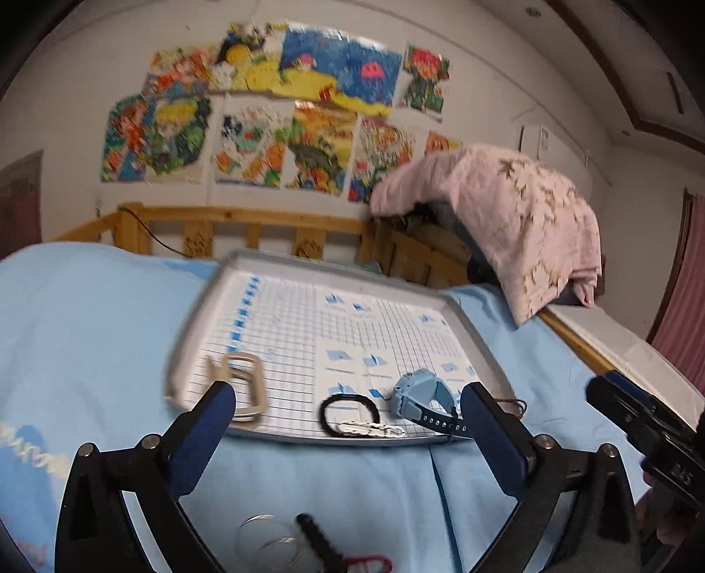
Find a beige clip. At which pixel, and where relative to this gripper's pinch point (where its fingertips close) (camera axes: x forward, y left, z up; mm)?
[243, 388], offset (76, 87, -32)

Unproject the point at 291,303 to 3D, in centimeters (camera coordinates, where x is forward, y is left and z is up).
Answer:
(33.6, 7.1, 0.5)

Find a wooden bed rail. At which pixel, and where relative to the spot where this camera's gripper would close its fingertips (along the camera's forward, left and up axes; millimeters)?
[247, 221], offset (808, 380, 360)

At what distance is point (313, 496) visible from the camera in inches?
6.57

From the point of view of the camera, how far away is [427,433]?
0.747 feet

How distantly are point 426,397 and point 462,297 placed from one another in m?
0.31

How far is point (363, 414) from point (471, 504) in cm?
13.1

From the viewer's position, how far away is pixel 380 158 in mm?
1015

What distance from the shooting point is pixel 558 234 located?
0.41m

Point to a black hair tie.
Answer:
[348,410]

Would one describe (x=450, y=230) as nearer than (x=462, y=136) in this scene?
Yes

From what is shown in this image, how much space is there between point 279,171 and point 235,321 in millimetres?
860

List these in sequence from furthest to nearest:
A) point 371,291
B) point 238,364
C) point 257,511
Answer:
point 371,291, point 238,364, point 257,511

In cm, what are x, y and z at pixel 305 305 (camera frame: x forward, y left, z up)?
(34.0, 5.4, 0.2)

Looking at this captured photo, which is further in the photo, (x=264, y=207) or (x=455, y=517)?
(x=264, y=207)

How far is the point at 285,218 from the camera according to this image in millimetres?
986

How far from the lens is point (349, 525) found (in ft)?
0.49

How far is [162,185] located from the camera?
803mm

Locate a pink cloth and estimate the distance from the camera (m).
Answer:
[507, 221], 0.455 m

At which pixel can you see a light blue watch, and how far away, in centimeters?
(419, 392), 23.5 centimeters

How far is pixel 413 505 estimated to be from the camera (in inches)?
6.71

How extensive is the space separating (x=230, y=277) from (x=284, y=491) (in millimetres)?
272

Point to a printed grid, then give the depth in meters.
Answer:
(309, 318), 0.323 meters
